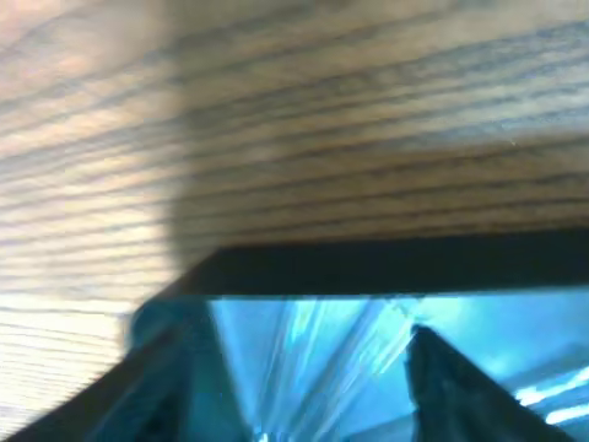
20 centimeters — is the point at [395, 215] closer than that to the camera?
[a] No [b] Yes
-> b
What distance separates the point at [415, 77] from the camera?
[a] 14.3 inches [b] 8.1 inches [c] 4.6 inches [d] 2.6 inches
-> c
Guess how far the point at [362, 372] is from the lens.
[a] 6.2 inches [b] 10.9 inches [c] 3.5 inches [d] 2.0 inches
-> a
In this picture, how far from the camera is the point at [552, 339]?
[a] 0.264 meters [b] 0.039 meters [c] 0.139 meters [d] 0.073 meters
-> c
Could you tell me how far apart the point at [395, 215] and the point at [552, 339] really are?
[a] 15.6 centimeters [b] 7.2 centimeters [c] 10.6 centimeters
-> b
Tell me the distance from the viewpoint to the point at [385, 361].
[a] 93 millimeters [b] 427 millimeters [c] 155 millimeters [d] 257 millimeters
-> c
